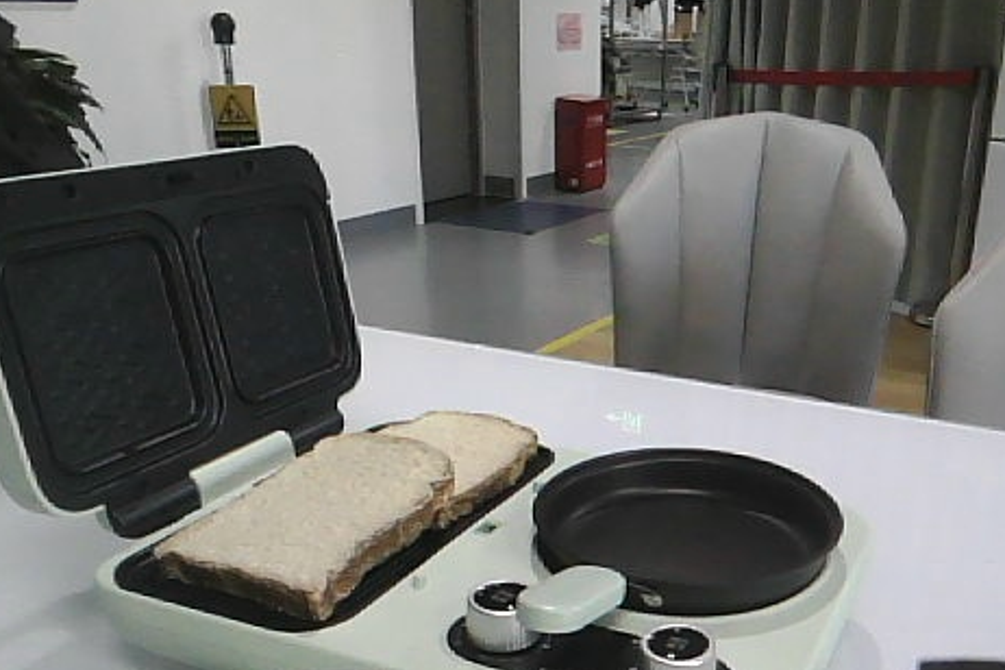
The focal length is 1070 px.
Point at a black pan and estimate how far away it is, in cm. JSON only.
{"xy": [712, 531], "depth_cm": 59.0}
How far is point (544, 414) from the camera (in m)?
0.912
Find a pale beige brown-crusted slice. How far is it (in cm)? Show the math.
Position in the image: (292, 547)
Endpoints: (226, 590), (444, 454)
Span in the image = √((444 − 226)² + (590 − 454)²) = 257 px
True span ≈ 13.2 cm
Distance from the camera = focal length × true span ÷ span in the image = 1070 × 13.2 ÷ 257 = 55.0 cm
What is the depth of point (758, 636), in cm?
48.7
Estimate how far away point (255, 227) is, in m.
0.649
